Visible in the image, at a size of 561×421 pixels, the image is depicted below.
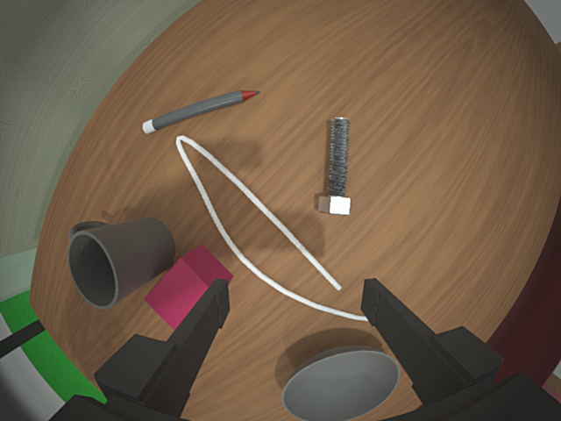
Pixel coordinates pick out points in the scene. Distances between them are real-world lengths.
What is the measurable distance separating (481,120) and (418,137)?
0.15 meters

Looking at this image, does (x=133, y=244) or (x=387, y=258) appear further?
(x=387, y=258)

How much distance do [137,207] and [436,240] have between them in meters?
0.38

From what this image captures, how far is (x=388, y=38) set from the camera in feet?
0.71

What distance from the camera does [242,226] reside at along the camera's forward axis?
238 millimetres

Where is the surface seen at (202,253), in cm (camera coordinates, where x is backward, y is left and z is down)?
(-22.0, 8.2, 4.5)

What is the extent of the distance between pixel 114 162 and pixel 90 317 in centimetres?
27.4

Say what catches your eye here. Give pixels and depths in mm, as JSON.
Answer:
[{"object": "mug", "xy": [126, 255], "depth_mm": 152}, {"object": "marker", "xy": [198, 109], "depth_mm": 215}, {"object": "bowl", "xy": [340, 384], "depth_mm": 250}, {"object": "bolt", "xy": [337, 171], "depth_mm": 210}, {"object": "block", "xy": [185, 285], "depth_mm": 184}]

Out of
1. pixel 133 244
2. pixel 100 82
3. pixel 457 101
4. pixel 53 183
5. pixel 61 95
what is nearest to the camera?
pixel 133 244

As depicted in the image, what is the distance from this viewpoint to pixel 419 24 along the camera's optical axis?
0.21m

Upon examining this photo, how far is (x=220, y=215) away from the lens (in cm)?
23.7

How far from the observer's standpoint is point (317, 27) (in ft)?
0.71

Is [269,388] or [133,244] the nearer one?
[133,244]

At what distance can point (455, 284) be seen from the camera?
24.1cm

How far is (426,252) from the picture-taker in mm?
238

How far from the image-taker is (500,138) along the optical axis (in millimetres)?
222

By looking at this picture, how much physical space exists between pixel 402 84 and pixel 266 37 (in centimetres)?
18.3

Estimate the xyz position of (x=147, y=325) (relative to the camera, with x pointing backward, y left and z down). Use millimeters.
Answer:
(-251, 192, 166)
